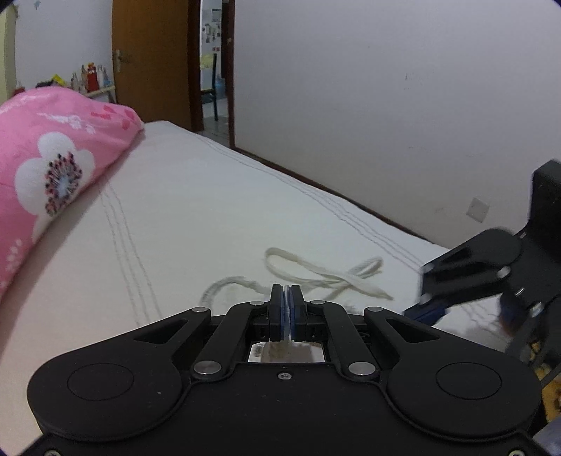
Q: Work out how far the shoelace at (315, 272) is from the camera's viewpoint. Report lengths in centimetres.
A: 37.5 cm.
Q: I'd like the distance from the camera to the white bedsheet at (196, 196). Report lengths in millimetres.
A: 533 mm.
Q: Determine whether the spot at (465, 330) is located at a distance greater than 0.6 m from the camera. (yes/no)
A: No.
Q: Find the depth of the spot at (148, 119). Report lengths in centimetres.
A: 197.6 cm.
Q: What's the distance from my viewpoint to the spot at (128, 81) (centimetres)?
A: 163.0 cm.
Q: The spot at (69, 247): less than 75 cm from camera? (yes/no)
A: Yes.
